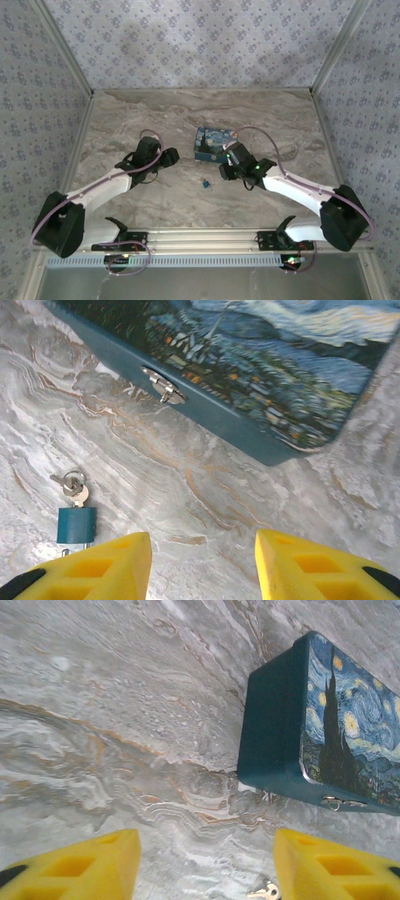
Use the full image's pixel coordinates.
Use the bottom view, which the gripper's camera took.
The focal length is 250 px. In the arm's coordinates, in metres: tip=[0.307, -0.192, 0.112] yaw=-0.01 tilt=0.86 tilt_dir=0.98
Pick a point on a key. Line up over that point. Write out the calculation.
Key: pixel (266, 891)
Where the gripper would land: (133, 827)
Offset right in the image ≈ 0.126 m
Offset up in the image ≈ -0.062 m
Image right, in the arm's axes = (cos(yaw), sin(yaw)) = (cos(-0.01), sin(-0.01)) = (1.000, -0.010)
Image up, in the arm's axes = (-sin(yaw), cos(yaw)) = (0.010, 1.000)
Move = offset right × image right + offset up × image up = 0.126 × (1.000, -0.010) + (-0.062) × (0.010, 1.000) = (0.125, -0.063) m
New position = tip + move = (0.307, -0.192) + (0.125, -0.063) = (0.432, -0.255) m
Length of the move = √(0.125² + (-0.063)²) = 0.140 m
Lined up to begin with (within 0.02 m)? 0.140 ≥ 0.02, so no
